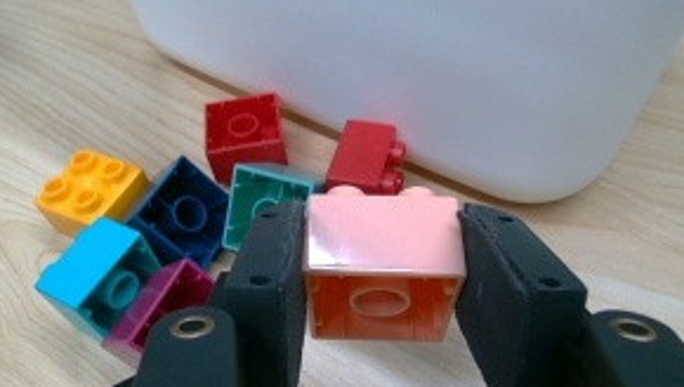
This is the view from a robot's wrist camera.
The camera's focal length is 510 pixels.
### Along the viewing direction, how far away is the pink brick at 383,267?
approx. 3.8 in

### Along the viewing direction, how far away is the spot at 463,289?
approx. 3.9 in

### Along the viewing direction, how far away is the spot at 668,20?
approx. 5.3 in

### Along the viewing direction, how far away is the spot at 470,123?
approx. 6.9 in

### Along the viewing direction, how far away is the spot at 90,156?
approx. 8.1 in

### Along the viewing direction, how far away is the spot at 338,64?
approx. 7.6 in

